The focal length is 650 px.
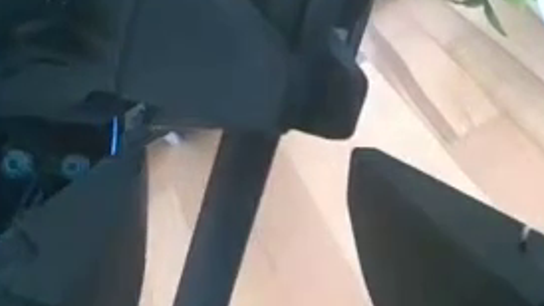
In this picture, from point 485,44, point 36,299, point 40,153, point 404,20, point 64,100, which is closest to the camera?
point 36,299

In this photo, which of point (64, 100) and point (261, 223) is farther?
point (261, 223)

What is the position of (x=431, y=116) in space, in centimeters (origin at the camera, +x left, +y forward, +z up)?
(-11.2, 47.4, 2.8)

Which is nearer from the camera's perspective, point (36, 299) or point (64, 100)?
point (36, 299)

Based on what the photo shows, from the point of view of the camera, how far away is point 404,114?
0.48 metres

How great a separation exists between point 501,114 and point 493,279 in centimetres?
40.6

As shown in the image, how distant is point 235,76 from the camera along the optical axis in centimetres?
11.6

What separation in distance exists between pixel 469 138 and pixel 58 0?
1.211ft

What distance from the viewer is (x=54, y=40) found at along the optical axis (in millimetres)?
131

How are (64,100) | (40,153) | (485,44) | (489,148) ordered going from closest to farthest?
(64,100) → (40,153) → (489,148) → (485,44)

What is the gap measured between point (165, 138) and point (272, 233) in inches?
6.12

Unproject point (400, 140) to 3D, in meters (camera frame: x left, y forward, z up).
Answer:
(-0.090, 0.476, 0.011)

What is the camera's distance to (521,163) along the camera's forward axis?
42.8cm

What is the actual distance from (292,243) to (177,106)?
0.35m

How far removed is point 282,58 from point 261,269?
1.212ft

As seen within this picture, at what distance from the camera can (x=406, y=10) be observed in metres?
0.54

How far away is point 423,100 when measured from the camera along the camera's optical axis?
1.587 ft

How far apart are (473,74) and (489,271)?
43.1 cm

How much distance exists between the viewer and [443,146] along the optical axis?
45.8 cm

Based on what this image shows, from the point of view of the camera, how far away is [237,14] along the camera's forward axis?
111 mm

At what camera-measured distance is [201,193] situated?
1.730 feet

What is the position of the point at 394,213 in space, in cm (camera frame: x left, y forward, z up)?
(-1.6, 9.1, -0.8)

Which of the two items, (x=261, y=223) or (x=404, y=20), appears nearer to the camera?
(x=261, y=223)
